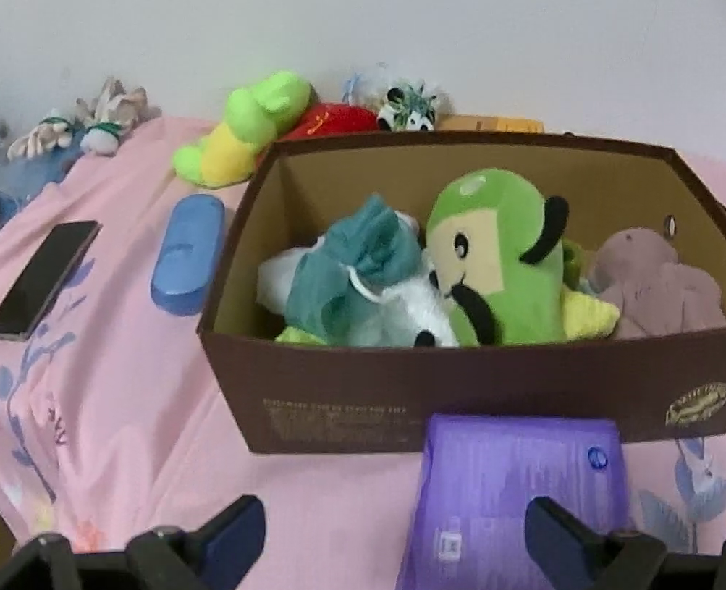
depth excess of the spot at pixel (415, 68) over the spot at pixel (132, 404): 23 centimetres
depth of the spot at pixel (439, 474): 24 centimetres
the spot at pixel (316, 121) depth (from camera): 55 centimetres
depth to the spot at pixel (381, 154): 40 centimetres
foreground pick, the spot at pixel (341, 353) vs the spot at pixel (14, 452): the spot at pixel (341, 353)
the spot at pixel (14, 452)–the spot at pixel (439, 474) distance: 41 centimetres
